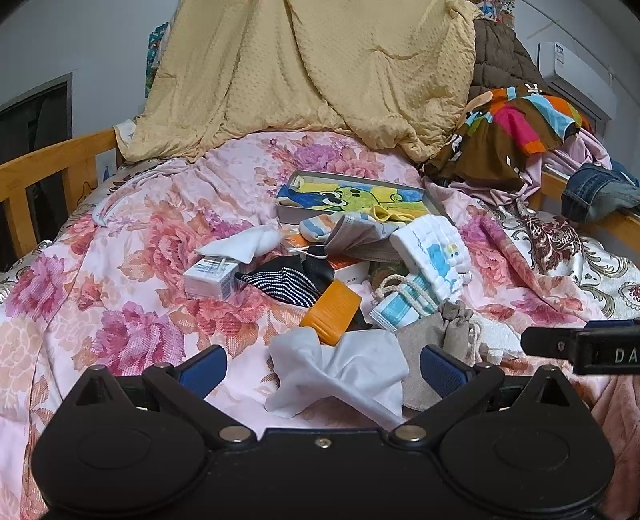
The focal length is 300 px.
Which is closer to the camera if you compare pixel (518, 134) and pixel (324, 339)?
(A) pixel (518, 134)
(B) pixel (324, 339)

B

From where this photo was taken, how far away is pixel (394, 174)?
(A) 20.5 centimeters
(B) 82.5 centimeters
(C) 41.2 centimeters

B

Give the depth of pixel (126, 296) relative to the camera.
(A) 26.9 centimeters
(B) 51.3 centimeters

A

